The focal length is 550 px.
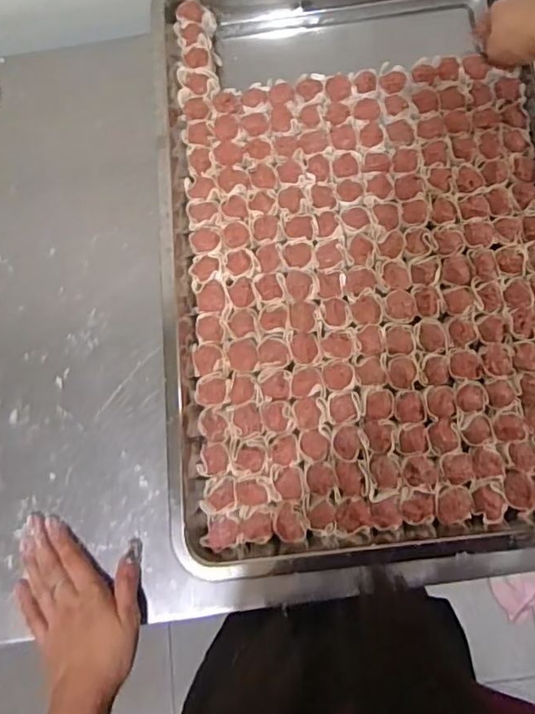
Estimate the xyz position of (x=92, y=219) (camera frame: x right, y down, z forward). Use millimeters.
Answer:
(-181, -150, 594)

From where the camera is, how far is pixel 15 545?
1.931 ft

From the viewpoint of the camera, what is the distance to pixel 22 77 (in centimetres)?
60.4

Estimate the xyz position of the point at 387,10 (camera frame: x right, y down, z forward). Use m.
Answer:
(0.137, -0.400, 0.562)

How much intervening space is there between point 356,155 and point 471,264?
6.15 inches

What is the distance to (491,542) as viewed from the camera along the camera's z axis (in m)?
0.457

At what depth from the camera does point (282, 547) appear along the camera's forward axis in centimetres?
51.6

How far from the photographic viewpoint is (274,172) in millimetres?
529

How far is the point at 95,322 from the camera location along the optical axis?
588 millimetres

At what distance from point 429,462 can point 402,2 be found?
0.504 metres

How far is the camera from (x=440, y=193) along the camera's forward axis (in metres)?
0.495

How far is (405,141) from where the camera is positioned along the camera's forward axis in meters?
0.506

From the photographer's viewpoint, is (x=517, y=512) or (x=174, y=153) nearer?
(x=517, y=512)

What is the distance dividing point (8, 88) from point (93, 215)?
0.607ft

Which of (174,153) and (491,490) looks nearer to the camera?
(491,490)

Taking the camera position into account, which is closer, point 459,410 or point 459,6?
point 459,410

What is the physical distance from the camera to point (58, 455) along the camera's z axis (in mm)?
589

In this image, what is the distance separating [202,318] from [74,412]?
162 mm

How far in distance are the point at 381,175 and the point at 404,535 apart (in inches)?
13.03

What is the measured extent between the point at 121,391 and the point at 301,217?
0.246 metres

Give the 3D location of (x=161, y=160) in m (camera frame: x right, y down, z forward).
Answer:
(-0.101, -0.194, 0.528)
